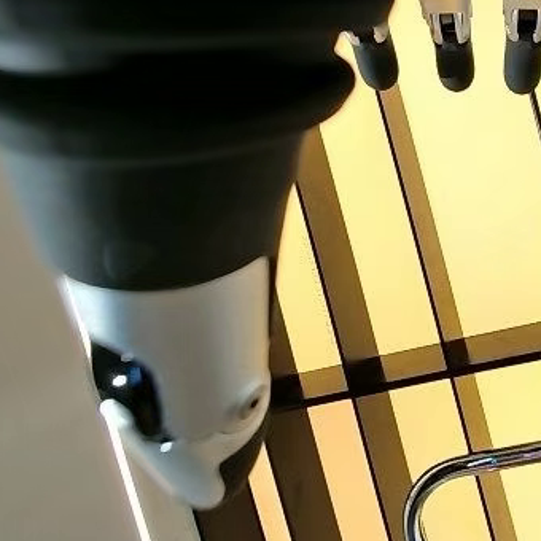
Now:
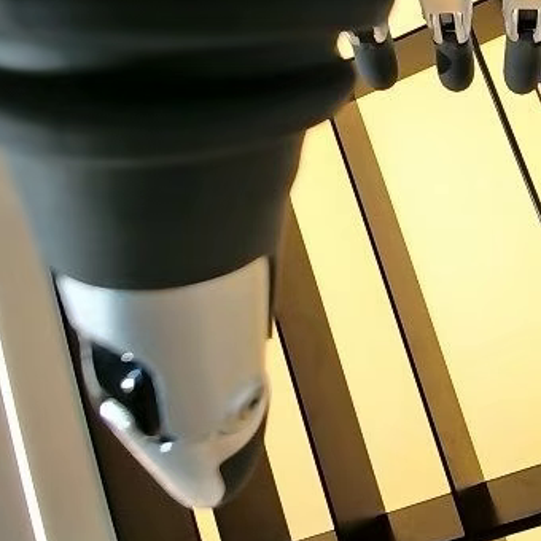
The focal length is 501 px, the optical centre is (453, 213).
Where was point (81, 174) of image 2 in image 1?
on the gripper
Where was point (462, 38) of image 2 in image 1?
on the gripper
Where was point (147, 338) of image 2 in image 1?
on the gripper
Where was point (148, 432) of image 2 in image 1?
on the gripper
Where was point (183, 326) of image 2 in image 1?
on the gripper
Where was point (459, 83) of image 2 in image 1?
on the gripper
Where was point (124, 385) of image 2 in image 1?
on the gripper
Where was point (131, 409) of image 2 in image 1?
on the gripper
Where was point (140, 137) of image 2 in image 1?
on the gripper
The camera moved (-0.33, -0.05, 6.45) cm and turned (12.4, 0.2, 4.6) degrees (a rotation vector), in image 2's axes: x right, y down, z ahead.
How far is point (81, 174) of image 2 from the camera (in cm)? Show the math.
Match in image 1: it moves with the camera, so can't triangulate
Depth ≈ 5.1 cm
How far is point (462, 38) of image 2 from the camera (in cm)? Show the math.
Match in image 1: it moves with the camera, so can't triangulate
Depth ≈ 15.2 cm
